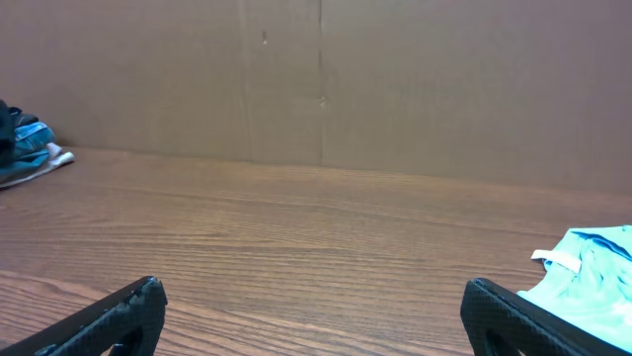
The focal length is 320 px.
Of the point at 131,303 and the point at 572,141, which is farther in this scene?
the point at 572,141

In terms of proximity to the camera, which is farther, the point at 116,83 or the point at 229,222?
the point at 116,83

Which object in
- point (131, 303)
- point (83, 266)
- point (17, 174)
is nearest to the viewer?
point (131, 303)

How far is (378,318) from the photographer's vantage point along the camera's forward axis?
311 mm

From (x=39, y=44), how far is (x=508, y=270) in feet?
3.032

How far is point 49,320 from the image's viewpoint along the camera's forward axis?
0.309 metres

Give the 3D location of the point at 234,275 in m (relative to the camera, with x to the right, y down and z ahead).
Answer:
(-0.090, 0.113, 0.366)

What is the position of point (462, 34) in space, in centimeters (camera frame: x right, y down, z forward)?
(23.2, -22.2, 49.5)

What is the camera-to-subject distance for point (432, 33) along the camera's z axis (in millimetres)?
504

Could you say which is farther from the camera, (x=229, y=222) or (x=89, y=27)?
(x=89, y=27)

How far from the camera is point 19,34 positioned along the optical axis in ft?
2.148

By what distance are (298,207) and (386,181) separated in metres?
0.180

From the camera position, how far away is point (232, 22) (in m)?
0.557

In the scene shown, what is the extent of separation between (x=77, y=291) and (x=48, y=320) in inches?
1.51

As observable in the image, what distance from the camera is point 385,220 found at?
0.471m

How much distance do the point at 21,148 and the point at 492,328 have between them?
749 millimetres

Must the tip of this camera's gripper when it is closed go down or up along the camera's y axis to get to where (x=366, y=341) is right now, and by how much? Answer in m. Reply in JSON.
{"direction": "down", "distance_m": 0.114}

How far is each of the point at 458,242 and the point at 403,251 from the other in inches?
3.15

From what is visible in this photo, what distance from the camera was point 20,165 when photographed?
0.567m

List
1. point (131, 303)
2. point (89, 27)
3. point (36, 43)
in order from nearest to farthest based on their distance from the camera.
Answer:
point (131, 303), point (89, 27), point (36, 43)

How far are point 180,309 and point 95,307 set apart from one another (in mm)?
284

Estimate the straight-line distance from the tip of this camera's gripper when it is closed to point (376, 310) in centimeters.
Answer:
25.5

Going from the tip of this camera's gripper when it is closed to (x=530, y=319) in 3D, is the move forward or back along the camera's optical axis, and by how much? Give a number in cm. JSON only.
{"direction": "back", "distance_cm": 2.8}

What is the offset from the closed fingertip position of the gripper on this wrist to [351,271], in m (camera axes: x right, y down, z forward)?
(0.044, 0.075, 0.278)

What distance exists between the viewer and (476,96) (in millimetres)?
529

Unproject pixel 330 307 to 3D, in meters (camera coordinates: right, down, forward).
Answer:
(0.017, 0.132, 0.325)

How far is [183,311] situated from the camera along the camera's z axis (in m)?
0.320
